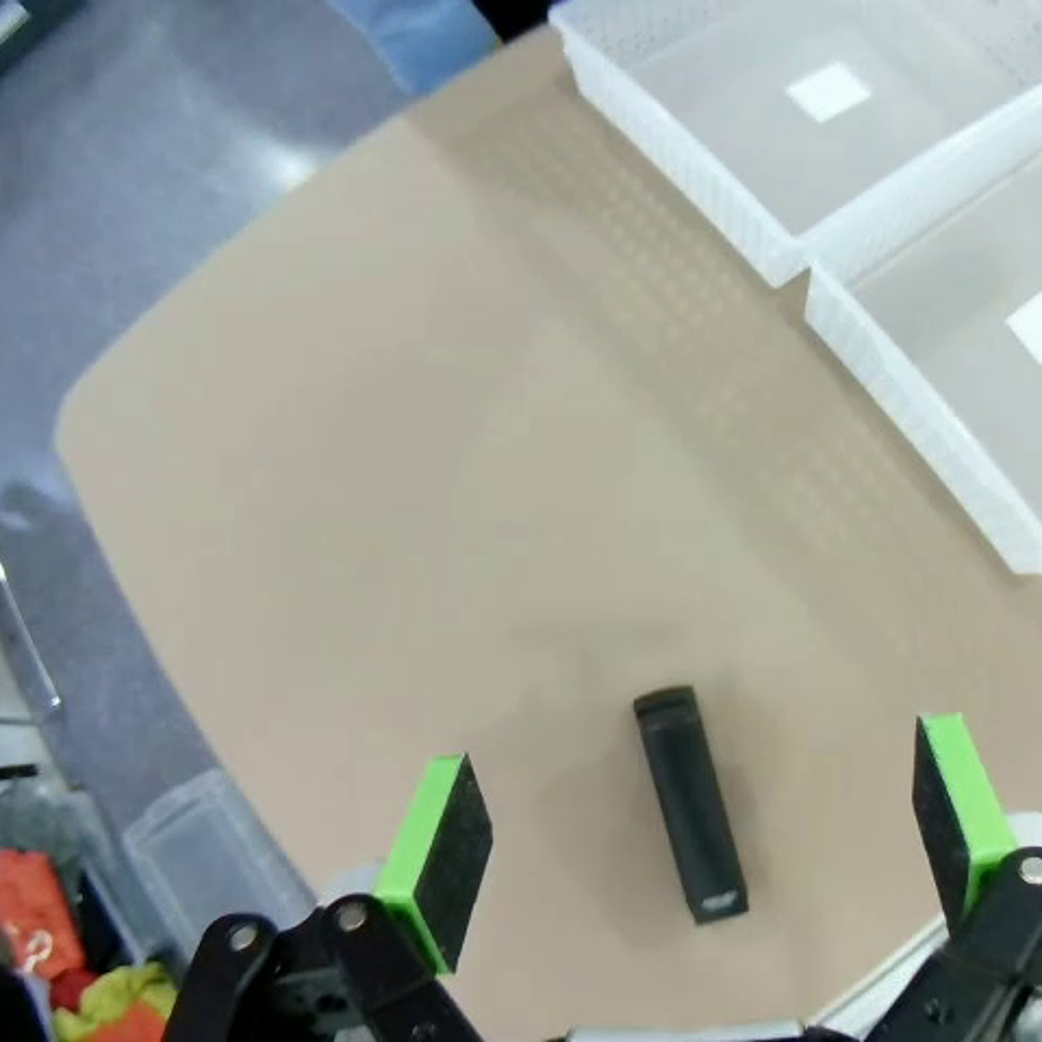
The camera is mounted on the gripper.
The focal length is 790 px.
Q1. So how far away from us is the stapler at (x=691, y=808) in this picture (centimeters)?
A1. 36.0 centimeters

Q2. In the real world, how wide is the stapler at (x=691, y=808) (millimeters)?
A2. 30 millimeters

